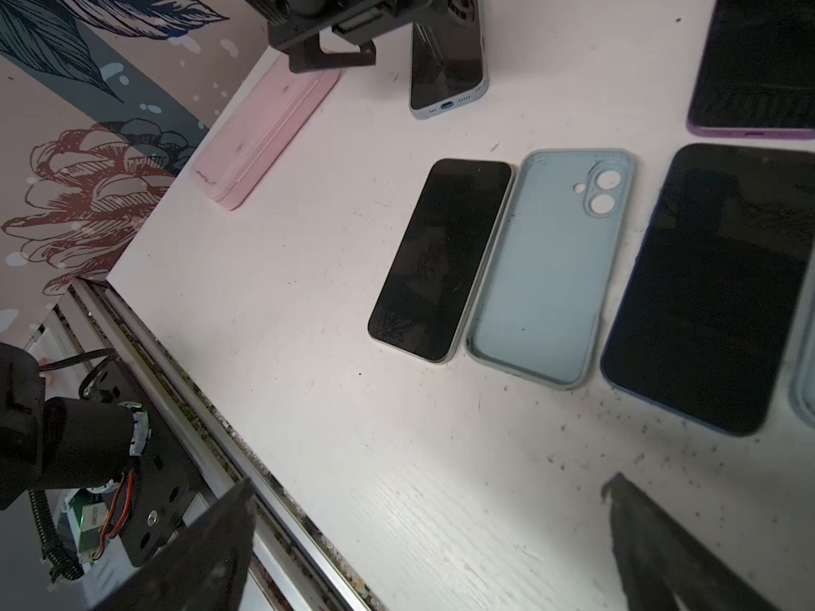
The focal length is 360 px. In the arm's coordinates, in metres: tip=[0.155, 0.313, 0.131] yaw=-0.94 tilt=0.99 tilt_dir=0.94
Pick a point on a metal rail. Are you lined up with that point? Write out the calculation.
Metal rail: pixel (219, 425)
Spot straight below the gripper: (528, 493)
Offset right in the image ~ -0.257 m
Offset up in the image ~ 0.044 m
Image right, in the arm's axes = (cos(yaw), sin(yaw)) = (cos(-0.94), sin(-0.94)) = (0.590, -0.808)
Image up, in the arm's axes = (-sin(yaw), cos(yaw)) = (0.808, 0.590)
Move = offset right * image right + offset up * image up = -0.257 * (0.590, -0.808) + 0.044 * (0.808, 0.590) = (-0.116, 0.234) m
Target = tip + move = (0.155, 0.313) + (-0.116, 0.234) = (0.039, 0.547) m
Length of the move = sqrt((-0.116)**2 + 0.234**2) = 0.261 m
Lined up (within 0.02 m)? 0.261 >= 0.02, so no
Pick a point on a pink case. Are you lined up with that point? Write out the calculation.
Pink case: pixel (266, 139)
Spot straight below the gripper: (528, 493)
Offset right in the image ~ -0.239 m
Offset up in the image ~ 0.315 m
Image right, in the arm's axes = (cos(yaw), sin(yaw)) = (cos(-0.94), sin(-0.94)) = (0.590, -0.808)
Image up, in the arm's axes = (-sin(yaw), cos(yaw)) = (0.808, 0.590)
Move = offset right * image right + offset up * image up = -0.239 * (0.590, -0.808) + 0.315 * (0.808, 0.590) = (0.114, 0.379) m
Target = tip + move = (0.155, 0.313) + (0.114, 0.379) = (0.269, 0.692) m
Length of the move = sqrt(0.114**2 + 0.379**2) = 0.396 m
Lined up (within 0.02 m)? 0.396 >= 0.02, so no
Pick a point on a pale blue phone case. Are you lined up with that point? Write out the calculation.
Pale blue phone case: pixel (446, 103)
Spot straight below the gripper: (528, 493)
Offset right in the image ~ -0.038 m
Offset up in the image ~ 0.288 m
Image right, in the arm's axes = (cos(yaw), sin(yaw)) = (cos(-0.94), sin(-0.94)) = (0.590, -0.808)
Image up, in the arm's axes = (-sin(yaw), cos(yaw)) = (0.808, 0.590)
Move = offset right * image right + offset up * image up = -0.038 * (0.590, -0.808) + 0.288 * (0.808, 0.590) = (0.210, 0.201) m
Target = tip + move = (0.155, 0.313) + (0.210, 0.201) = (0.365, 0.514) m
Length of the move = sqrt(0.210**2 + 0.201**2) = 0.291 m
Lined up (within 0.02 m)? 0.291 >= 0.02, so no
